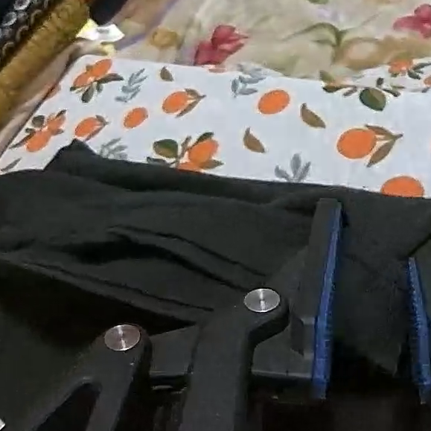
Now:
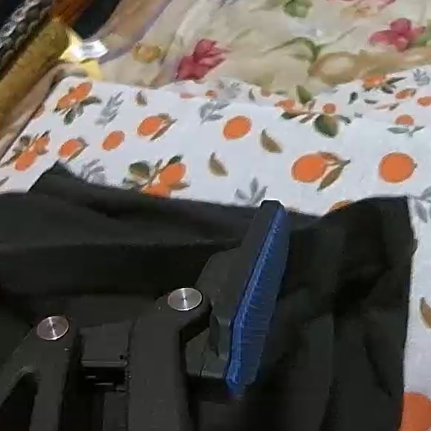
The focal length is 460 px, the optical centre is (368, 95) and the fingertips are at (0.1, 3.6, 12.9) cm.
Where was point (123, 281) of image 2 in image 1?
[153, 263]
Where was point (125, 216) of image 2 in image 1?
[152, 193]
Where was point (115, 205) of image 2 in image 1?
[141, 181]
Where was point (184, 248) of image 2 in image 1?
[223, 230]
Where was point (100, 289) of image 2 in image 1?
[124, 271]
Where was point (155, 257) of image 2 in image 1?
[191, 238]
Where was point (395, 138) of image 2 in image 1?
out of view
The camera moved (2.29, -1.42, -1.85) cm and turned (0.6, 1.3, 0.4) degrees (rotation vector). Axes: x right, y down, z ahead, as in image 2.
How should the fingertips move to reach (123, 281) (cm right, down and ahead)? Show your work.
Same point in image 1: (153, 263)
Lens distortion: too large to triangulate
Estimated depth ~ 18.0 cm
Right of the camera ~ -11.4 cm
Down from the camera ~ 8.6 cm
From the fingertips = (right, down, depth) - fingertips = (-11.4, 8.6, 18.0) - (0.1, 3.6, 12.9) = (-11.5, 5.0, 5.1) cm
Between the fingers? no
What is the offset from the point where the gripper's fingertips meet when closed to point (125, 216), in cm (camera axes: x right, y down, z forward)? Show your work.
Same point in image 1: (152, 193)
Lens distortion: too large to triangulate
Estimated depth ~ 21.8 cm
Right of the camera ~ -13.1 cm
Down from the camera ~ 6.6 cm
From the fingertips = (right, down, depth) - fingertips = (-13.1, 6.6, 21.8) - (0.1, 3.6, 12.9) = (-13.2, 3.0, 8.9) cm
Between the fingers? no
